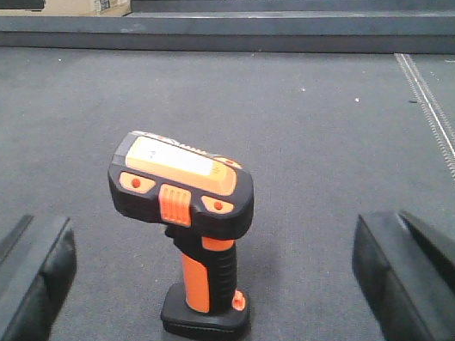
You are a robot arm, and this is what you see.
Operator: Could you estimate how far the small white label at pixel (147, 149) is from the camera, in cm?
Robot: 30.2 cm
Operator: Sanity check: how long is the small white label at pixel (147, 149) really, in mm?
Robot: 59 mm
